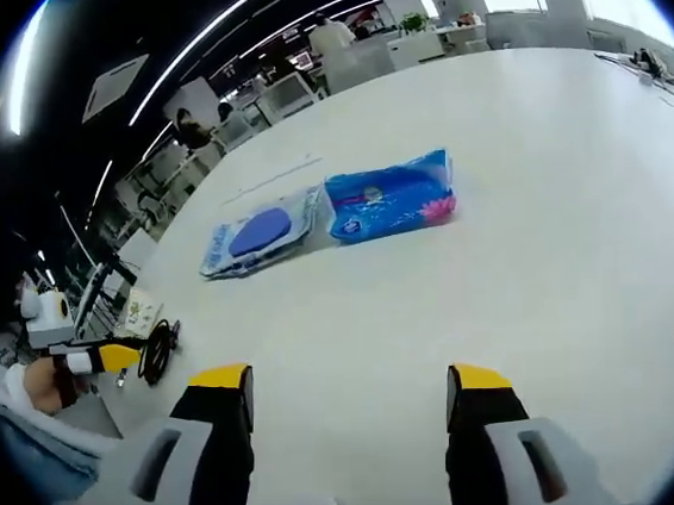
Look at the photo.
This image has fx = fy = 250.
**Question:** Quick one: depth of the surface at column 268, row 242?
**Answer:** Close to 0.307 meters.

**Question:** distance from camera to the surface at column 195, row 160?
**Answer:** Around 3.533 meters.

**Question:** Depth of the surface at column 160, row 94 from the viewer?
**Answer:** Around 3.358 meters.

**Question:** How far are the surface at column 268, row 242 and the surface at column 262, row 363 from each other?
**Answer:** roughly 0.153 meters

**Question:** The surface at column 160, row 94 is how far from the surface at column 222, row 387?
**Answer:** Close to 5.821 meters.

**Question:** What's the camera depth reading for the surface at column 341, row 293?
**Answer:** Roughly 0.217 meters.

